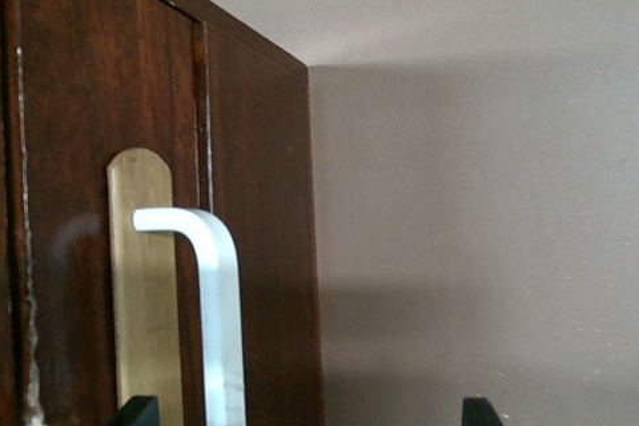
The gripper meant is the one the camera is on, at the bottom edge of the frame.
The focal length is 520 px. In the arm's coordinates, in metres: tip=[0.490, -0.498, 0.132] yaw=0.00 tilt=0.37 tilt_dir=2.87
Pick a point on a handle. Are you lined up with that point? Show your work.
Handle: pixel (222, 342)
Where the gripper would land: (410, 338)
Gap right in the image ~ -0.022 m
Gap up in the image ~ 0.028 m
Image right, in the arm's axes = (cos(yaw), sin(yaw)) = (cos(0.00), sin(0.00)) = (1.000, 0.000)
Image up, in the arm's axes = (-sin(yaw), cos(yaw)) = (0.000, 1.000)
Move = gap right * image right + gap up * image up = -0.022 * (1.000, 0.000) + 0.028 * (0.000, 1.000) = (-0.022, 0.028) m
Target = tip + move = (0.490, -0.498) + (-0.022, 0.028) = (0.468, -0.470) m
Distance to move = sqrt((-0.022)**2 + 0.028**2) = 0.036 m
Lined up (within 0.02 m)? 0.036 >= 0.02, so no
